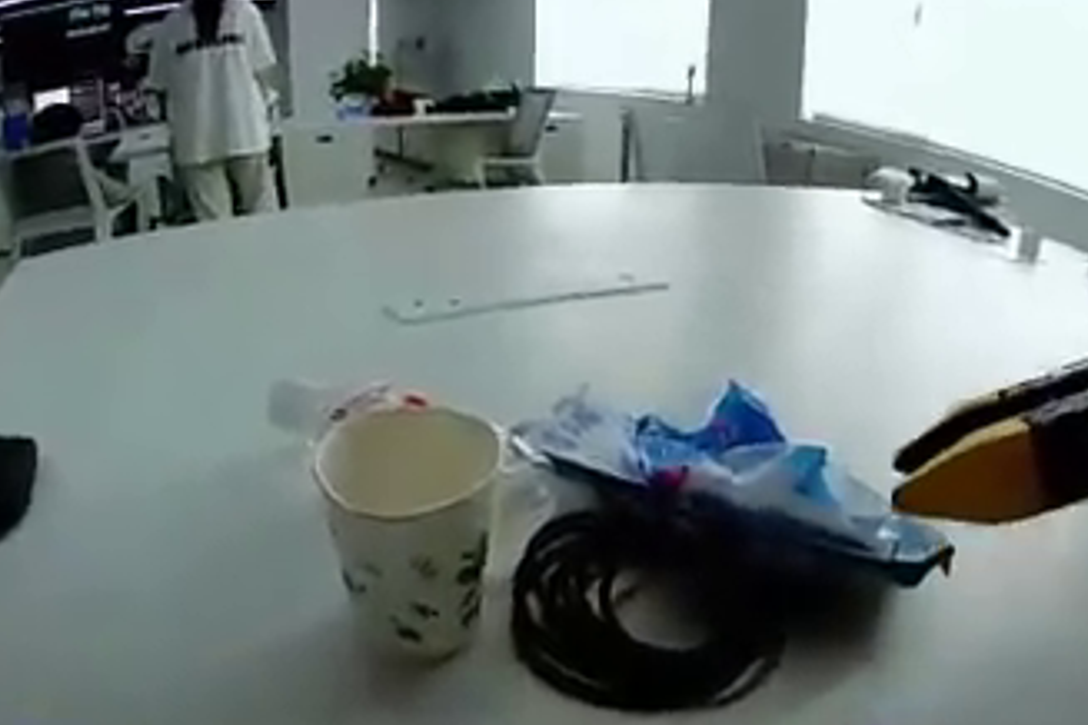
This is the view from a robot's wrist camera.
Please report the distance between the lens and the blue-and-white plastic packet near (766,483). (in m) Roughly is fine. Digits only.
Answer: 0.26
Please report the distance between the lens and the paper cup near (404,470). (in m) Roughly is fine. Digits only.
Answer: 0.28
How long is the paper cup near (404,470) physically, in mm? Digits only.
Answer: 96
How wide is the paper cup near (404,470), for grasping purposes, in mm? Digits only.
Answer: 54
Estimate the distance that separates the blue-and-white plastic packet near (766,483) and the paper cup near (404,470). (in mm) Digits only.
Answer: 143
